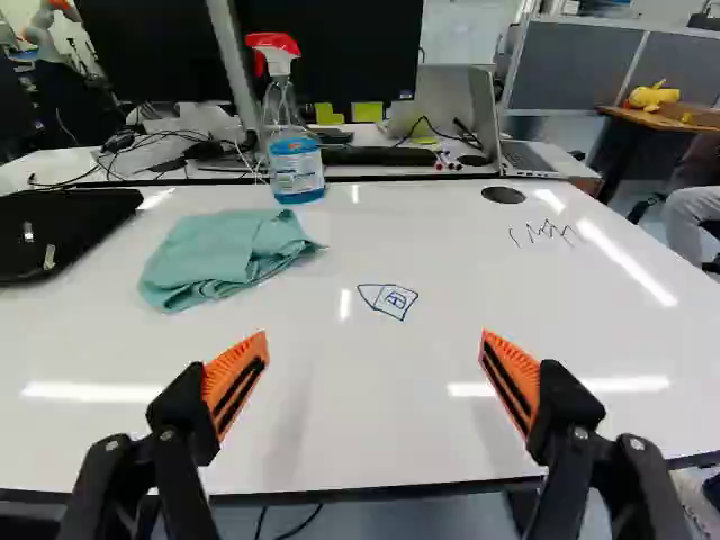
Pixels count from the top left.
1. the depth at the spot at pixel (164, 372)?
0.247 metres
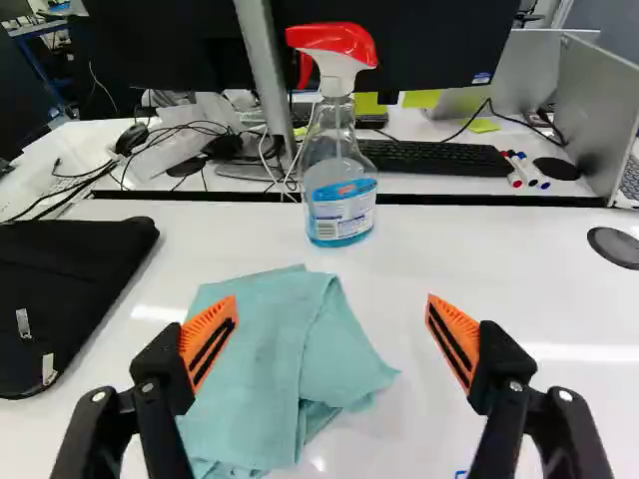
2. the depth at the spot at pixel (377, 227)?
0.416 metres
